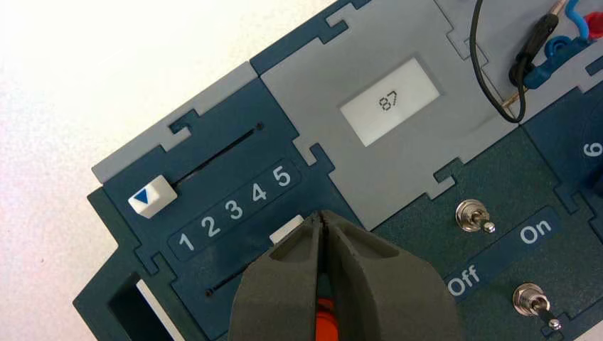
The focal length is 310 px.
**Question:** How far does the small display at (389, 101) lie from the point of view of this shot?
**Answer:** 0.161 metres

**Question:** How much is the distance from the small display at (389, 101) to the surface at (500, 312)?
**Answer:** 0.125 metres

**Question:** For the log: distance between the surface at (56, 181) and the surface at (136, 30)?
**Answer:** 0.135 metres

**Question:** Which one is farther, camera-wise: the surface at (136, 30) or the surface at (150, 268)?
**Answer:** the surface at (136, 30)

**Question:** Compute the depth of the surface at (56, 181) in camera coordinates.
**Answer:** 0.241 metres

**Question:** What depth does the camera see the surface at (199, 278) at?
**Answer:** 0.158 metres

